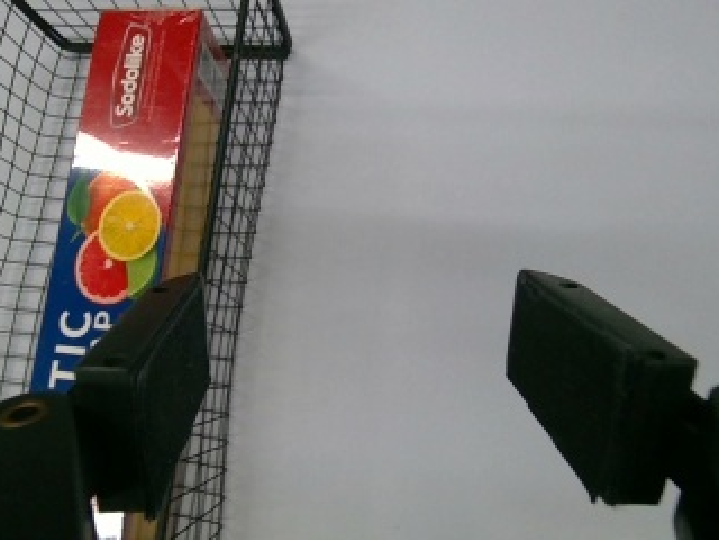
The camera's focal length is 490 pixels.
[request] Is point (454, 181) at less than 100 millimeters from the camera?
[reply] no
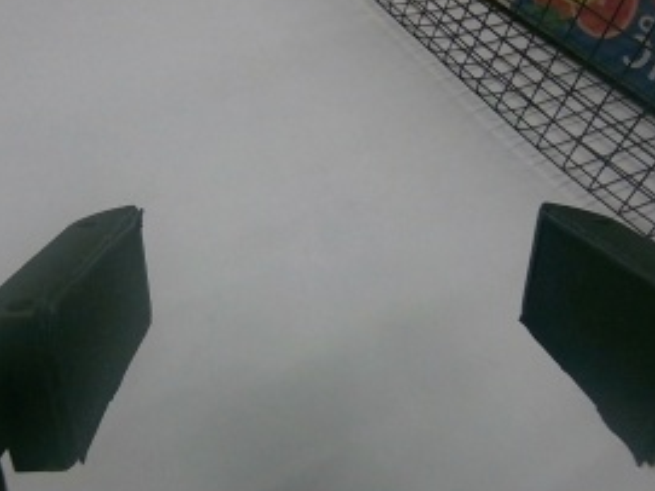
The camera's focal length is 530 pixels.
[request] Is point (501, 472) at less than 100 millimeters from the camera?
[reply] no
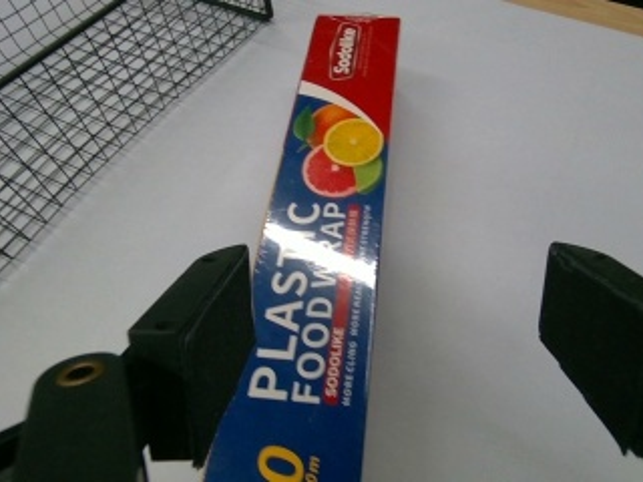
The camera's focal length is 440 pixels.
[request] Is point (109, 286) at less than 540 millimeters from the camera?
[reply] yes
